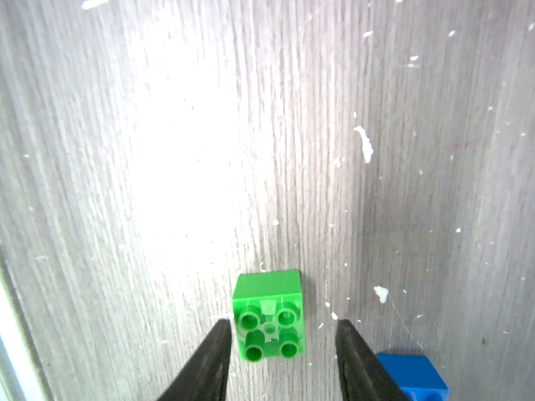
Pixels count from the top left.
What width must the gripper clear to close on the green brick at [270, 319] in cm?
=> about 3.0 cm
